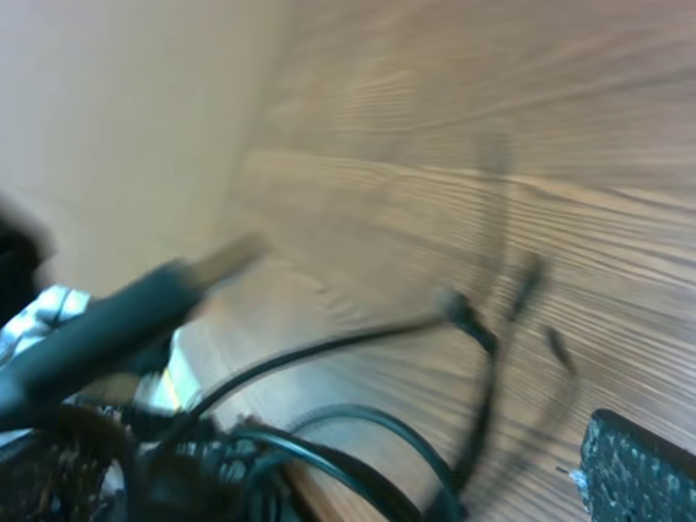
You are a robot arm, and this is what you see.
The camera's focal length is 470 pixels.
What depth does the camera see pixel <593, 324> at? 30.6 cm
What's the distance to pixel <125, 284> from the camera position? 90.1 cm
Looking at this photo, what's the depth of pixel <586, 134>? 35.2 cm
How far away from the viewer does pixel <64, 54> sit? 77.7 cm
Distance of pixel <239, 470> from the lens? 52.4 cm
How much more distant than pixel <595, 100> is pixel <161, 83>? 50.7 cm
What's the straight distance from pixel <64, 54> over to pixel <161, 83>? 15.4 cm
How far from pixel <595, 100> is pixel <125, 284>? 83.8 cm
